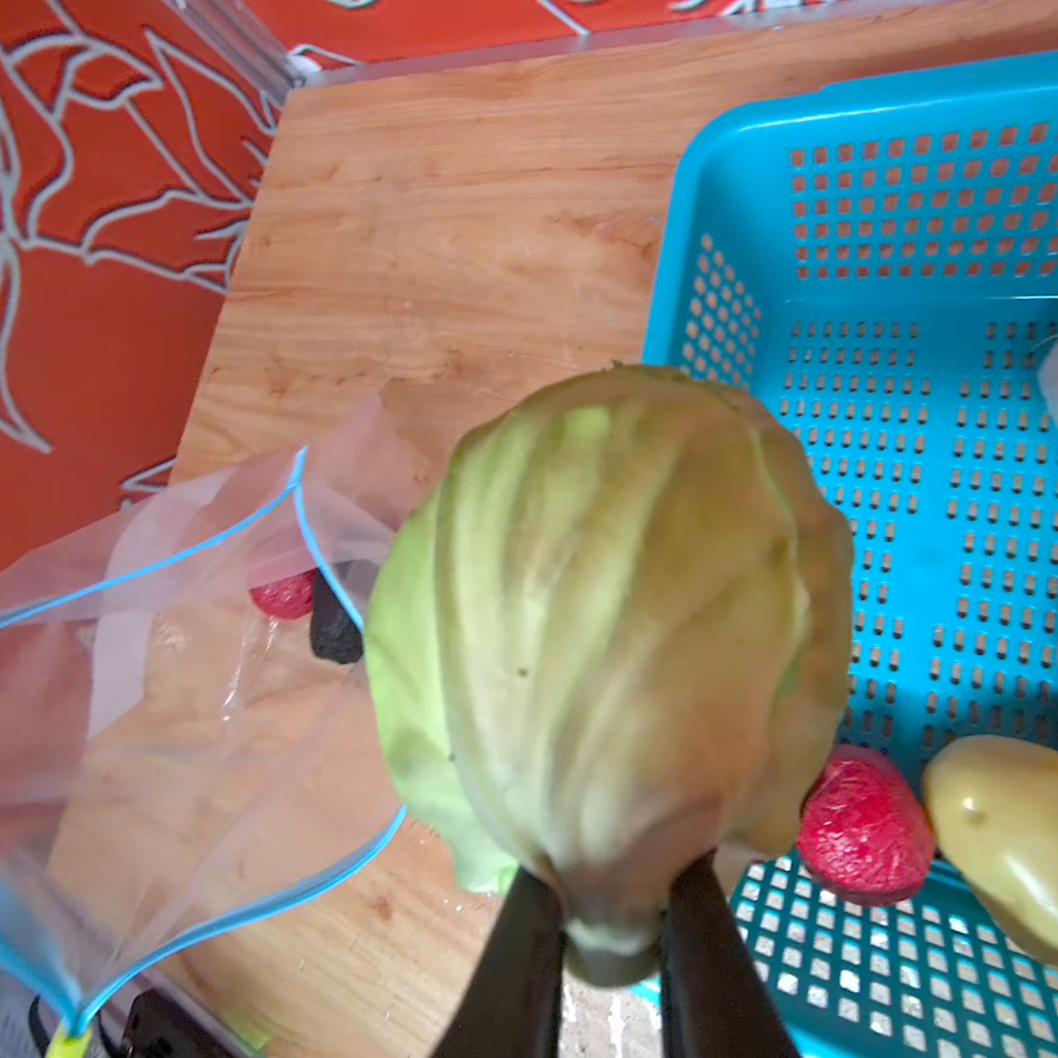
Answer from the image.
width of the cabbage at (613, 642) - 8 cm
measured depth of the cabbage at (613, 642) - 8 cm
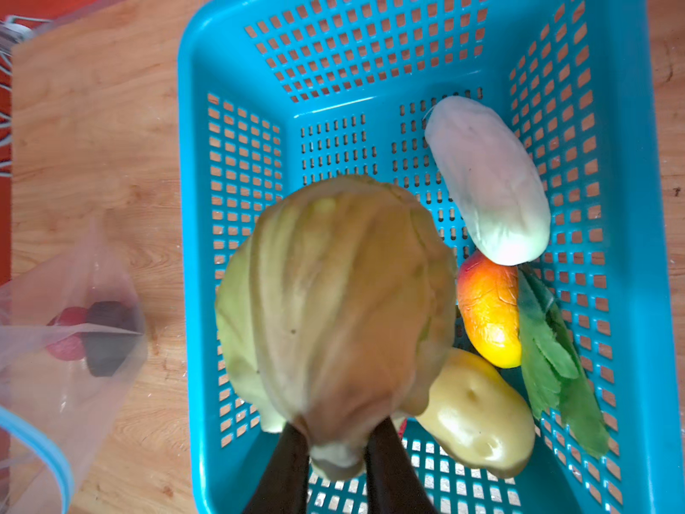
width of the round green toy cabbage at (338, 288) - 6 cm
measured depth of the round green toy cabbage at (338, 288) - 8 cm
